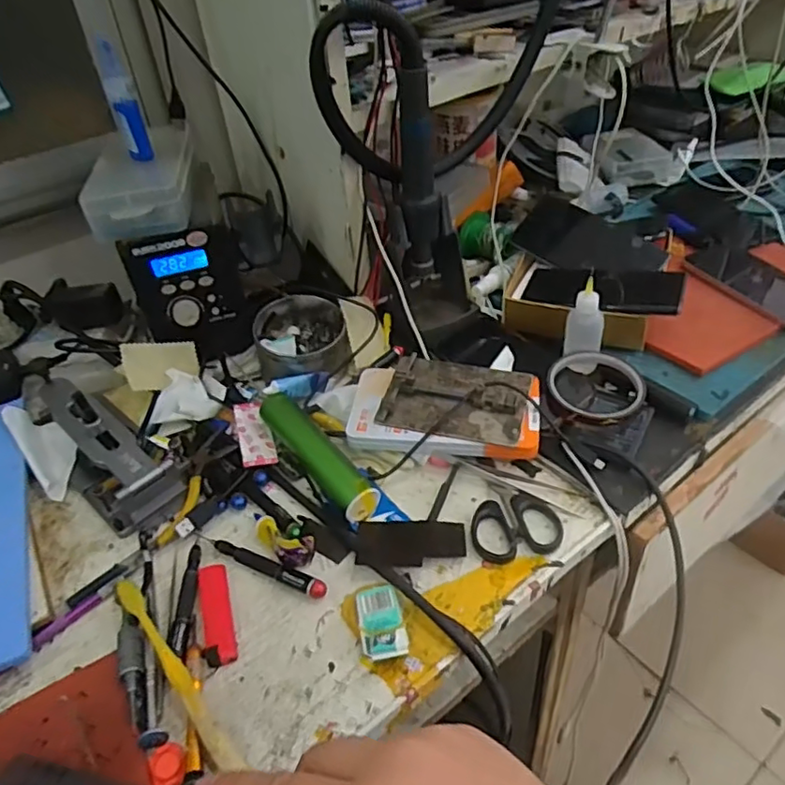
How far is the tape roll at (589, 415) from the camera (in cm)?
59.0
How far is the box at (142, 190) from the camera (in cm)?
62.9
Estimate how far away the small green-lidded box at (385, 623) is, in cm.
44.8
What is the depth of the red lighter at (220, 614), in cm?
46.5
